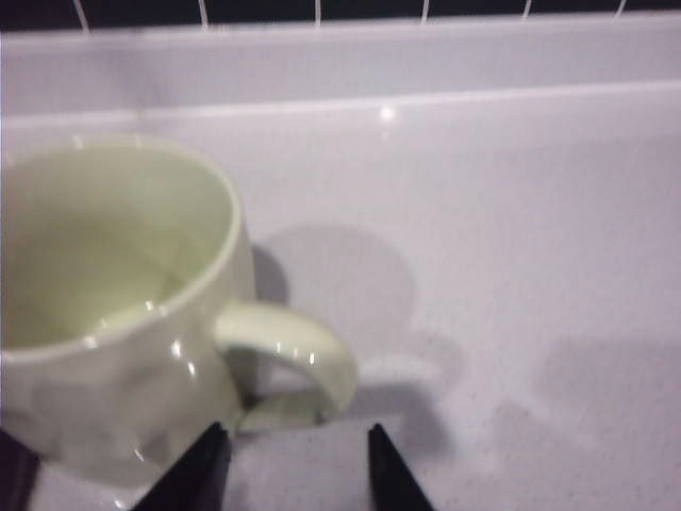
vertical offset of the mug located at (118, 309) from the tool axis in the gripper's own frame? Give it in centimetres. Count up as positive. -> -4.7
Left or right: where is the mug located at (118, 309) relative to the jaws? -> left
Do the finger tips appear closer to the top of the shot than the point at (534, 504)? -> yes
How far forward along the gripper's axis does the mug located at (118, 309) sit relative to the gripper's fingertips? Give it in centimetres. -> 10.0
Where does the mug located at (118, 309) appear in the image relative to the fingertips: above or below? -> above
